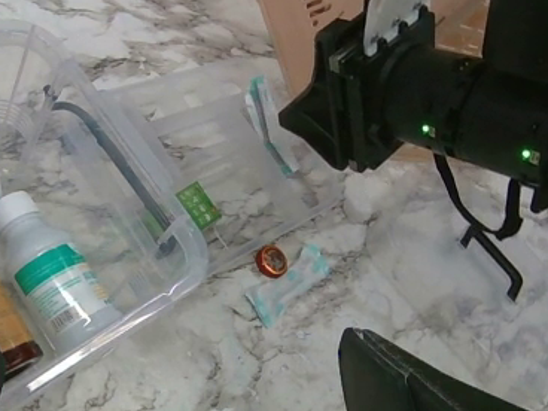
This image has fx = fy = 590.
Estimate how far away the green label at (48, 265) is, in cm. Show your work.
Real size ≈ 3.7 cm
Edge pixels: (18, 283), (75, 250)
Apparent size = √((75 − 18)² + (283 − 250)²) = 66 px
Distance = focal length × real size ÷ apparent size = 590 × 3.7 ÷ 66 = 33.1 cm
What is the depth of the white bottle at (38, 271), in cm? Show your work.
Real size ≈ 3.9 cm
Edge pixels: (16, 287), (74, 248)
Apparent size = √((74 − 16)² + (287 − 248)²) = 70 px
Distance = focal length × real size ÷ apparent size = 590 × 3.9 ÷ 70 = 32.9 cm
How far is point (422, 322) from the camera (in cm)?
51.7
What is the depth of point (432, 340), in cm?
51.4
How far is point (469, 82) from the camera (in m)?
0.308
